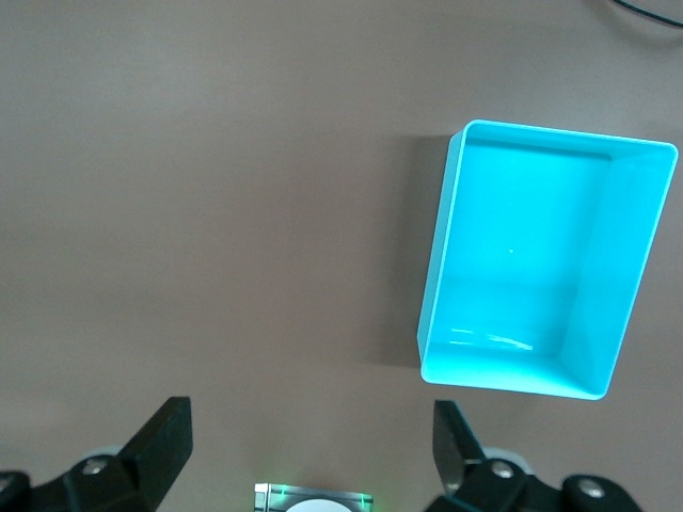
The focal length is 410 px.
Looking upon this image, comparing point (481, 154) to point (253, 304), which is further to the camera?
point (253, 304)

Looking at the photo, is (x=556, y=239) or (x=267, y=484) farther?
(x=267, y=484)

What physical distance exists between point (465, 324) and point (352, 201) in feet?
0.814

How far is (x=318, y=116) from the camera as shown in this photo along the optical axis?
0.540 m

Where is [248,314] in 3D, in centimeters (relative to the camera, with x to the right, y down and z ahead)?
(-14.1, 8.3, 60.8)

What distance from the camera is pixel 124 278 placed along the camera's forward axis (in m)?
0.597

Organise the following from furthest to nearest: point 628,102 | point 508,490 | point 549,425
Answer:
point 549,425
point 628,102
point 508,490

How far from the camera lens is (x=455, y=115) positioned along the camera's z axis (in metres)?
0.538

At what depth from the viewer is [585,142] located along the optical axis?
49.8 centimetres

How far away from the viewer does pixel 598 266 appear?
55.9 cm

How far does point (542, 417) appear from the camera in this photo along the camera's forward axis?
64.6cm

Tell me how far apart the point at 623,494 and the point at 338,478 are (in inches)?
26.22

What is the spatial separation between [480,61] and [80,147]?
54.0 cm

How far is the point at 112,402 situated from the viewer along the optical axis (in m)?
0.648

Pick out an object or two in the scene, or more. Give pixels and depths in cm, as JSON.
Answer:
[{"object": "turquoise bin", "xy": [440, 257], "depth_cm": 50.7}]

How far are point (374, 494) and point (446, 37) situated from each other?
2.292ft

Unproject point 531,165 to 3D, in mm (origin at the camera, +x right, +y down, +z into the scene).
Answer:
(253, -124, 554)

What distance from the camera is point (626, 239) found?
1.678 ft
